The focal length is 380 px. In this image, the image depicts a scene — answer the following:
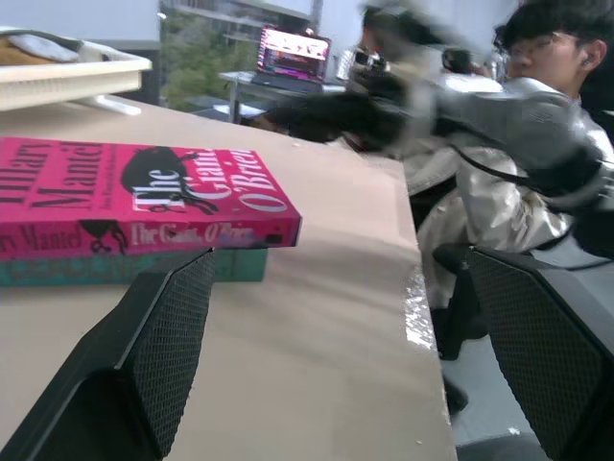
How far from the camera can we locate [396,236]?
457 millimetres

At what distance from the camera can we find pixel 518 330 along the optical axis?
0.079 meters

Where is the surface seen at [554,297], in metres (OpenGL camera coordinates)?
(0.045, -0.012, -0.068)

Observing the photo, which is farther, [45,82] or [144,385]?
[45,82]

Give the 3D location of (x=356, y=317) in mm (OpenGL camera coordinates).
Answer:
(41, -71, -310)

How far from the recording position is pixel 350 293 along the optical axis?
33.8 centimetres

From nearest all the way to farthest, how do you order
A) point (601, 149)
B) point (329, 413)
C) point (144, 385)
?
point (144, 385)
point (329, 413)
point (601, 149)

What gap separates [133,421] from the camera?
6.3 cm

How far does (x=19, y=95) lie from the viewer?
17.04 inches

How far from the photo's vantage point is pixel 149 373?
0.063m

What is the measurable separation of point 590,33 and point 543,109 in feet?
2.490

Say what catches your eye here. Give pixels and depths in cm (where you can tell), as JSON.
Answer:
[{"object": "thinner teal book", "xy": [134, 265]}, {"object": "person", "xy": [568, 62], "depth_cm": 82.8}]

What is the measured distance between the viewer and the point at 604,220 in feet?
1.022

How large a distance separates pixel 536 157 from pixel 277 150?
0.445m

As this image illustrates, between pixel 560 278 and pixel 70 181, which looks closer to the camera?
pixel 560 278

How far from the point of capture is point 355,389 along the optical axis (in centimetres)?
24.6

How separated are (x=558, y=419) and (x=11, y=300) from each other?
0.309 meters

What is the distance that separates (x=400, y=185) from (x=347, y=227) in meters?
0.256
